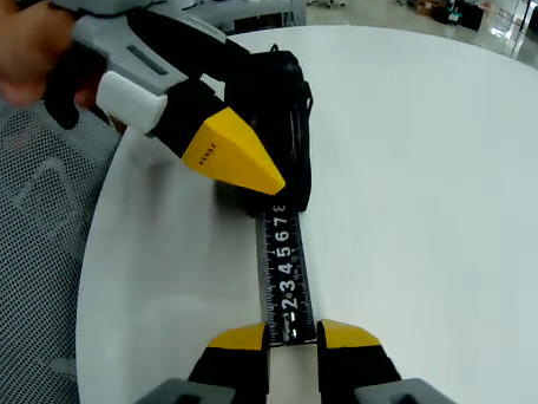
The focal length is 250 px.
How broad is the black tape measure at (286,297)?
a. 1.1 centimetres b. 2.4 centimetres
b
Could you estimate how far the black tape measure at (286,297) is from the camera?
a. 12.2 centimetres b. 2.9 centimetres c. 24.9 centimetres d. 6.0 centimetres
a
